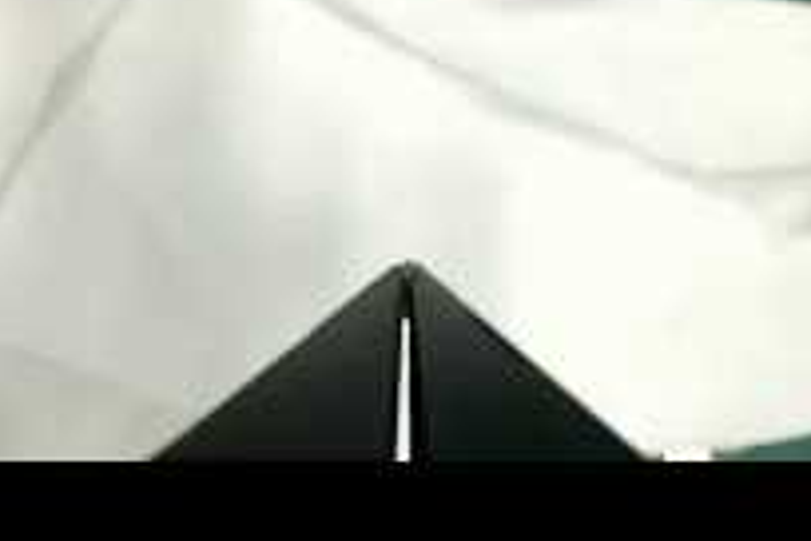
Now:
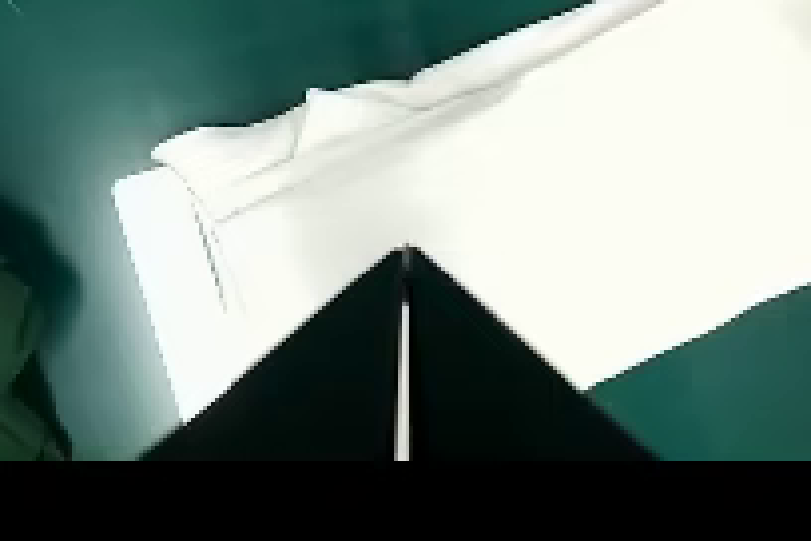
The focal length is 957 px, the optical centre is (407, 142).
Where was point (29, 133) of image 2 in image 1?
out of view
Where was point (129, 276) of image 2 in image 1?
out of view
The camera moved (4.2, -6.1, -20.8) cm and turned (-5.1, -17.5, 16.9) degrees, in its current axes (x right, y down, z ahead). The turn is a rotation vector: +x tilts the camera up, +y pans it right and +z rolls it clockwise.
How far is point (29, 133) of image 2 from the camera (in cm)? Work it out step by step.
In image 1: out of view, so can't triangulate
Estimated depth ≈ 46.9 cm
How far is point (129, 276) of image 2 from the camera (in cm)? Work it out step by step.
In image 1: out of view, so can't triangulate
Estimated depth ≈ 47.4 cm
